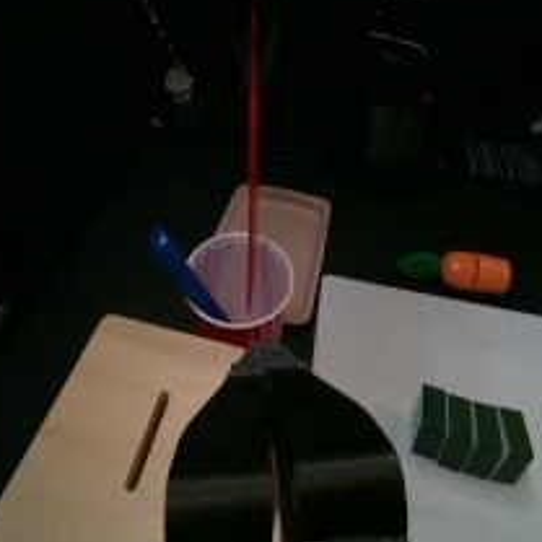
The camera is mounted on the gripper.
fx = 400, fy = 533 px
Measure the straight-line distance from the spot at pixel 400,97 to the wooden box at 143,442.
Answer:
53.9cm.
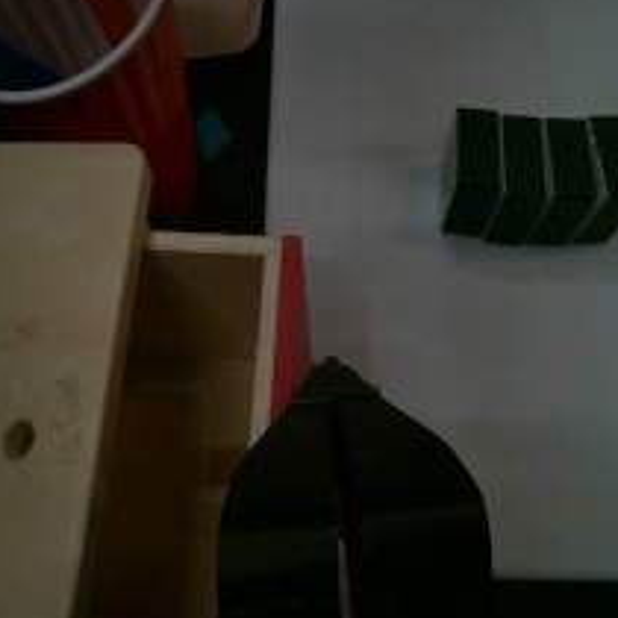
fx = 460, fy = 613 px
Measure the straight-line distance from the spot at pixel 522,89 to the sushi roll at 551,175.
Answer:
8.6cm.
